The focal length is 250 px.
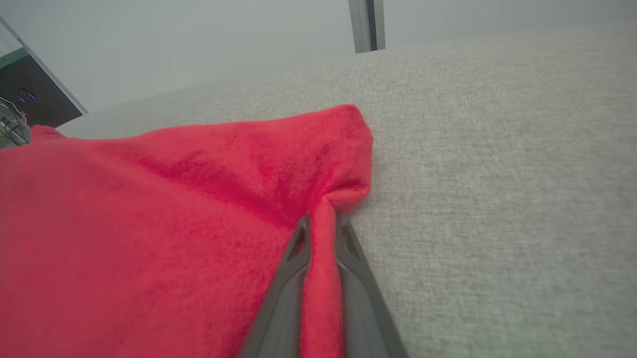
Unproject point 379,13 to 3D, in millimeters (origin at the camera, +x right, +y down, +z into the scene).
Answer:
(122, -333, 520)

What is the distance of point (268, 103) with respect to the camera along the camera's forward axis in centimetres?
21.2

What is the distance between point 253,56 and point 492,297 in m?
0.69

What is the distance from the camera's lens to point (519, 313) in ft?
0.22

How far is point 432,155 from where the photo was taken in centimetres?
11.9

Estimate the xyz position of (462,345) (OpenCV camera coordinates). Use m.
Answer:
(0.041, 0.047, 0.066)

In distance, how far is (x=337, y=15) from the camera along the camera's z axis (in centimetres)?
54.0

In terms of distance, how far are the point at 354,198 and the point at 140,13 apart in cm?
80.5

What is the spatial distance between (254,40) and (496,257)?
0.67m

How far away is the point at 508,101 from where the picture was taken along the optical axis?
0.14m

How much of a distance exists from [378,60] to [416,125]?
123 mm

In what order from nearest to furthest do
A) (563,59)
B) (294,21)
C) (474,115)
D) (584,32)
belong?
1. (474,115)
2. (563,59)
3. (584,32)
4. (294,21)

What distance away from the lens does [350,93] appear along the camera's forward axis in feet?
0.61

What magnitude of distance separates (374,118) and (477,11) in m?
0.50

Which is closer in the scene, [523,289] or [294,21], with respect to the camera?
[523,289]

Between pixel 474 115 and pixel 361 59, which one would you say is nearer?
pixel 474 115

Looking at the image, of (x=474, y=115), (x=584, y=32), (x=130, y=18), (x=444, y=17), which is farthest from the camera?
(x=130, y=18)

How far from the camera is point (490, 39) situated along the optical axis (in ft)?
0.74

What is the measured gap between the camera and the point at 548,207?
0.09 m

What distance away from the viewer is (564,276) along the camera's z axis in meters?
0.07

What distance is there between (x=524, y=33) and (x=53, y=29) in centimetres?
109.3

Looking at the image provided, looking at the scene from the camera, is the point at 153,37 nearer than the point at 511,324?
No

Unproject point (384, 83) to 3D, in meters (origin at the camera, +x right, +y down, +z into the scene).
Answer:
(0.049, -0.071, 0.189)
